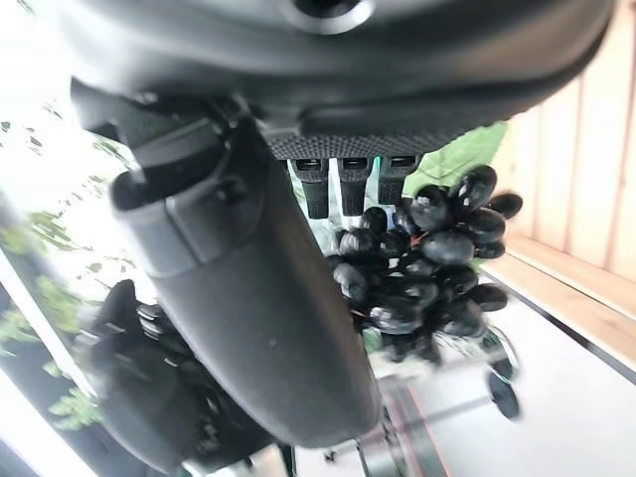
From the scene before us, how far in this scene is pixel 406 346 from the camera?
14.7 centimetres

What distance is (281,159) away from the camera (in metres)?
0.09

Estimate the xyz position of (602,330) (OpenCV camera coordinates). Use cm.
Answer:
(38.7, 11.3, 40.1)

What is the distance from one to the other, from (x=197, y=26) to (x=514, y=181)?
70.8 centimetres

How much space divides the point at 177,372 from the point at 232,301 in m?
0.15

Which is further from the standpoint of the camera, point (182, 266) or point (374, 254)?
point (374, 254)

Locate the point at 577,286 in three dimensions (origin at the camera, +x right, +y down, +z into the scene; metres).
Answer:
(0.427, 0.065, 0.487)

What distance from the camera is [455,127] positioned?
2.44 inches

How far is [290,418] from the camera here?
3.71 inches

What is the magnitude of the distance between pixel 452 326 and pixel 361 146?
0.11 metres

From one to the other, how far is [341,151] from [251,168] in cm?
2.8

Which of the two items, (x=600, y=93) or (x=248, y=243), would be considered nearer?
(x=248, y=243)

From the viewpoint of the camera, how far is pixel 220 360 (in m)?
0.08

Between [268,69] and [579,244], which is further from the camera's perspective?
[579,244]

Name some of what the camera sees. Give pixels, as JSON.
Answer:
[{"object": "grapes", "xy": [427, 268]}]

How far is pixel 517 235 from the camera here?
2.116ft

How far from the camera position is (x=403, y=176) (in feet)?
0.44

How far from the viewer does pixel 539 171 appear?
540mm
